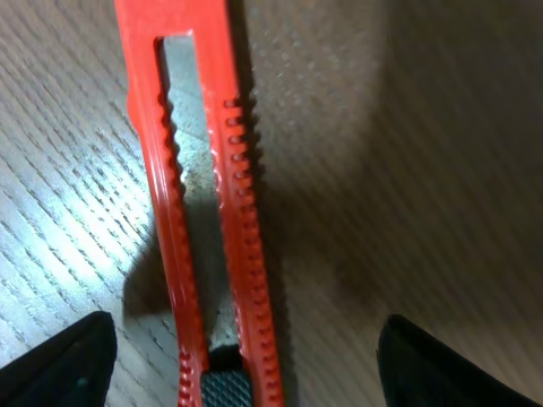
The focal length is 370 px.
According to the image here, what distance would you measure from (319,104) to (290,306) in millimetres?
54

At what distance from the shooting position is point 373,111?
0.298 ft

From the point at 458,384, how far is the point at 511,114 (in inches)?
2.55

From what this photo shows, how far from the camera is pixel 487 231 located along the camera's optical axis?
9.9 centimetres

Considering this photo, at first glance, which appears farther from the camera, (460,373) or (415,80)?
(415,80)

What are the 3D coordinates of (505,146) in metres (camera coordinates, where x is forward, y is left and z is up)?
(0.094, -0.057, 0.014)

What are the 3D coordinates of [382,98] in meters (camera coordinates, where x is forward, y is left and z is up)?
(0.090, -0.027, 0.025)

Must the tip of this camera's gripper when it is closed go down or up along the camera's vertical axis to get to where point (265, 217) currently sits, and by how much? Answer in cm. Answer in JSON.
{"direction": "up", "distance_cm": 3.0}

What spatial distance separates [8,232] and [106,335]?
0.039m

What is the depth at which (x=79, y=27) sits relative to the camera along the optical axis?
84 mm

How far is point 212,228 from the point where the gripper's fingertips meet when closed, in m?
0.028

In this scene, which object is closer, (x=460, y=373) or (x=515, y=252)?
(x=460, y=373)

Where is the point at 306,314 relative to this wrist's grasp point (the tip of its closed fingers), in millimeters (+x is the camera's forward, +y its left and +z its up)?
(8, -17, 3)

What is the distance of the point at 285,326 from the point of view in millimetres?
104

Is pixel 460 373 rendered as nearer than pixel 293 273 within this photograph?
Yes

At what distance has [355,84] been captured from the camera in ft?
0.293

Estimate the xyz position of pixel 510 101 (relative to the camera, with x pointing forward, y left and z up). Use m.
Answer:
(0.092, -0.057, 0.025)

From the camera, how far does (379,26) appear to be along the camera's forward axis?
86mm

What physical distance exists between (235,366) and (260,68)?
7.6 centimetres

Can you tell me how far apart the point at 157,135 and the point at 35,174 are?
1.51 inches

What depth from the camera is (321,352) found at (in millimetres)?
106

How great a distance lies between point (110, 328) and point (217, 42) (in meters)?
0.079

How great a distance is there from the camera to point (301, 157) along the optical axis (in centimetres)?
9.3

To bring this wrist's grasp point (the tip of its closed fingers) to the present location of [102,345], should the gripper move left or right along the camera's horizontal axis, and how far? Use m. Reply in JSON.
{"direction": "left", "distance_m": 0.035}

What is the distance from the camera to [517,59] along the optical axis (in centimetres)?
8.9
